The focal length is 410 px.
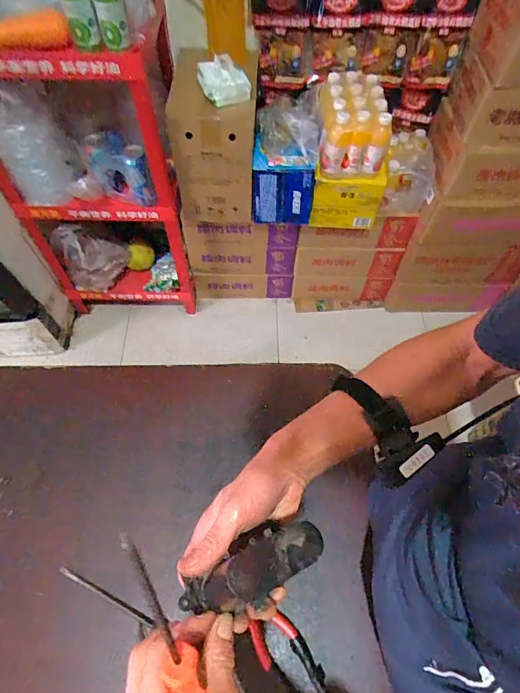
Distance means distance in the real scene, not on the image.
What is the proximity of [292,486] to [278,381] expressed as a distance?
1.003ft

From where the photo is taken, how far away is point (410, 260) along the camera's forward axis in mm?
1368

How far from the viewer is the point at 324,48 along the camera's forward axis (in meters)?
1.01

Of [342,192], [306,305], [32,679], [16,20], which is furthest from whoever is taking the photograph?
[306,305]

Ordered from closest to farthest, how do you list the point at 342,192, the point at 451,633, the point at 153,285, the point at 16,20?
the point at 451,633
the point at 16,20
the point at 342,192
the point at 153,285

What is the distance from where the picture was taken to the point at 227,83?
37.28 inches

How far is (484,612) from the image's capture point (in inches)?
12.65

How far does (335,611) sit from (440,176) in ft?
3.66

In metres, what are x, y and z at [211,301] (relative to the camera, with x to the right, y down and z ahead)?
(-0.188, -0.173, 1.595)

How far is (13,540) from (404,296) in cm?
137.5

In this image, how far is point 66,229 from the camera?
122.4 cm

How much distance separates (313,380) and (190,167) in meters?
0.71

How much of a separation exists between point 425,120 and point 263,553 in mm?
1281

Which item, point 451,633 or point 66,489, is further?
point 66,489

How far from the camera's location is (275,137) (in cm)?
102.8

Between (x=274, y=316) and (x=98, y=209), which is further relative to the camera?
(x=274, y=316)

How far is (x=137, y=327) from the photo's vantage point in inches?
58.44

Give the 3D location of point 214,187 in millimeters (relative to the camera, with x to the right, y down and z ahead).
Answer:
(-126, -437, 1131)

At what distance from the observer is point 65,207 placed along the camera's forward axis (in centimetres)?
113.1

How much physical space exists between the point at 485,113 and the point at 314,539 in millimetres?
1178

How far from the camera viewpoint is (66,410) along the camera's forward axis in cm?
65.5

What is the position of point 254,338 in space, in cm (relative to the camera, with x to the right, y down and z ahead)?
(-2.2, -3.0, 154.8)

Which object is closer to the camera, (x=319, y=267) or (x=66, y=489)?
(x=66, y=489)
